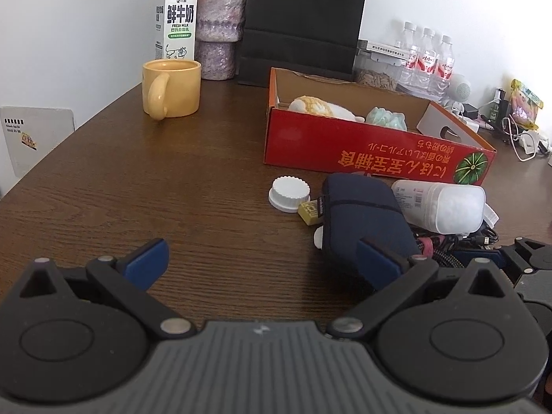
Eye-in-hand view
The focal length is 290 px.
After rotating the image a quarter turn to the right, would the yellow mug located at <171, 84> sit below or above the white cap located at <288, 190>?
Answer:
above
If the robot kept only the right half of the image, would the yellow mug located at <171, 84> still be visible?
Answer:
no
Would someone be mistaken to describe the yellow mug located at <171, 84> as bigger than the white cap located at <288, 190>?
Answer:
no
